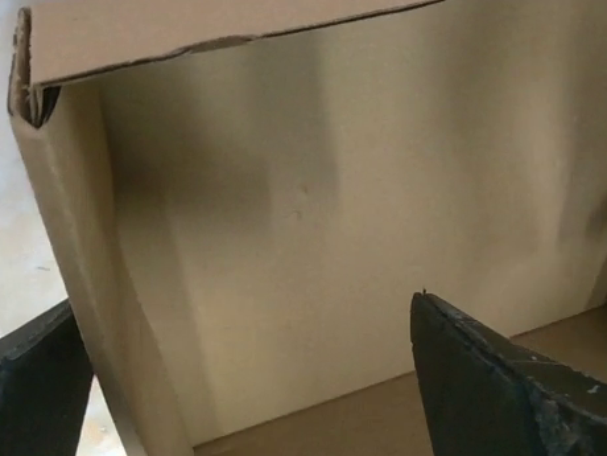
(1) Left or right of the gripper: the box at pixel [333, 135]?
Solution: Right
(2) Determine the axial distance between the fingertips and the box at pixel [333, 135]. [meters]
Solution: 0.06 m
